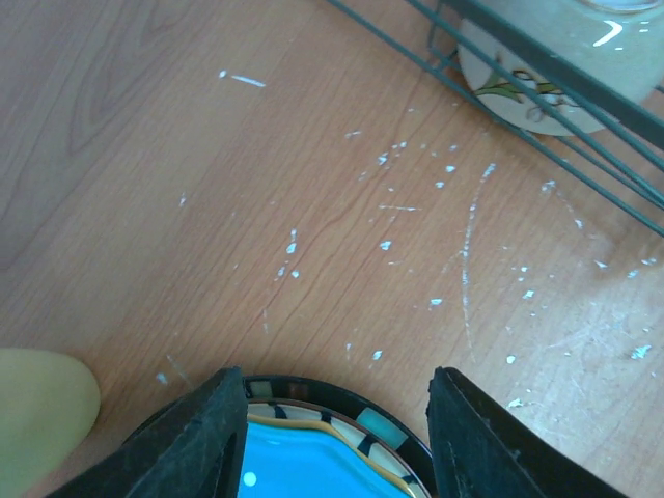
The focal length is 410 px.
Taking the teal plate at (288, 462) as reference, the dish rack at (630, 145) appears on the right side in the photo.
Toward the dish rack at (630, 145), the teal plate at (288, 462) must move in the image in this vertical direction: up.
